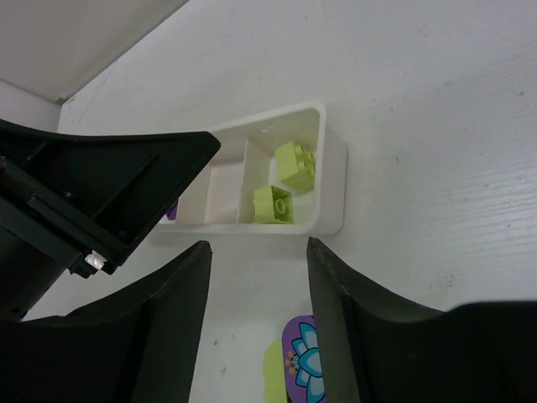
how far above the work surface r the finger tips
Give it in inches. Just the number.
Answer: 5.3
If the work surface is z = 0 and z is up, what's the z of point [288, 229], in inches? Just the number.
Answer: 2.5
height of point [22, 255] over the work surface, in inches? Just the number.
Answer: 7.6
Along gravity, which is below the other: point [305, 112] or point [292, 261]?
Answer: point [292, 261]
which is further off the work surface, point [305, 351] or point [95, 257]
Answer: point [95, 257]
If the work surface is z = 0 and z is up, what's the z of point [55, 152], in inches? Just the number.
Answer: 7.7
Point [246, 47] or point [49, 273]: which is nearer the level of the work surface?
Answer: point [246, 47]
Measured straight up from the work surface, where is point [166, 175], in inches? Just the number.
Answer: 5.9
